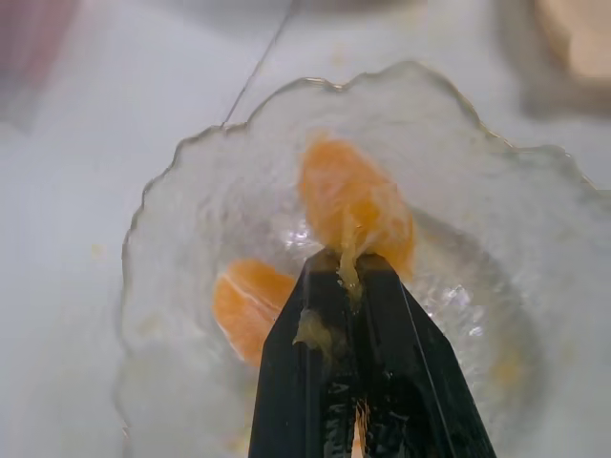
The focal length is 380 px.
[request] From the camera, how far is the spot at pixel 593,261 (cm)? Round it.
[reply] 15cm from the camera.
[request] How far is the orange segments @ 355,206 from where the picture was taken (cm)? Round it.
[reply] Its depth is about 9cm.
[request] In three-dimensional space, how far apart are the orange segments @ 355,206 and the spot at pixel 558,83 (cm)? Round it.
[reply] That's roughly 14cm.
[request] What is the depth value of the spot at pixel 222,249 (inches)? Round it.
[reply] Looks like 8in.
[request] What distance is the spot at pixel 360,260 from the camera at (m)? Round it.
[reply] It's 0.08m away.
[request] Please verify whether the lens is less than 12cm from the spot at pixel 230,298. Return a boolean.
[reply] False
